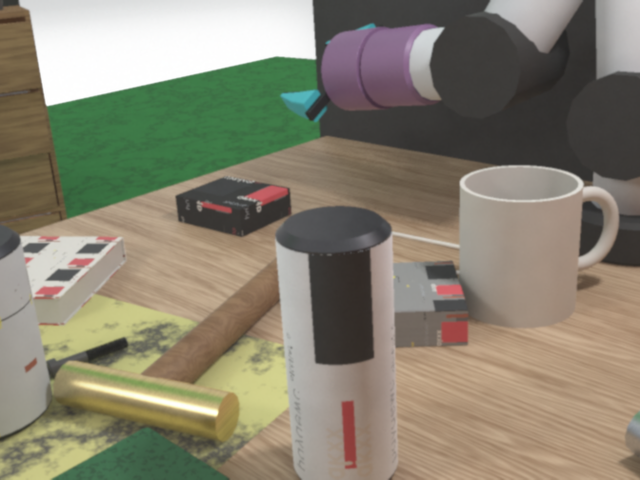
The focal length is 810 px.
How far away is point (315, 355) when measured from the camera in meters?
0.36

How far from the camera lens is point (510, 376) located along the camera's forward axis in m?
0.49

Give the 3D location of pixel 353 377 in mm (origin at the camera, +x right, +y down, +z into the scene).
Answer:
(15, 62, 366)

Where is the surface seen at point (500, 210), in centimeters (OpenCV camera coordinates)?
(11.5, -1.8, 51.9)

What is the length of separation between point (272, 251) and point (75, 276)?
0.555ft

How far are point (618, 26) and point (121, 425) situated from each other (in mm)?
439

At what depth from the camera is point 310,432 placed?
0.38 metres

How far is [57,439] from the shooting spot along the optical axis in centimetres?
45.0

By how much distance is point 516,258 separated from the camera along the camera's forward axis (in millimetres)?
526

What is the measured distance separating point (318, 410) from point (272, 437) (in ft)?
0.26

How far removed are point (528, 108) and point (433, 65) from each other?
0.23 metres

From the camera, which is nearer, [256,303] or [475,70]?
[256,303]

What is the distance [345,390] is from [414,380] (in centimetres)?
13.1

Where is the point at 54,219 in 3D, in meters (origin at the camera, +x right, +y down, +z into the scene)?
(-0.712, -0.055, 2.148)

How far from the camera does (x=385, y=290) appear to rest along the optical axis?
0.36 metres

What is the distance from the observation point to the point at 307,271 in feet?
1.15

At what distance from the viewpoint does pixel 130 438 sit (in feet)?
1.31

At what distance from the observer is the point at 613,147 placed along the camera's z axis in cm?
60.7

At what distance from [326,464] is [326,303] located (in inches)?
3.36
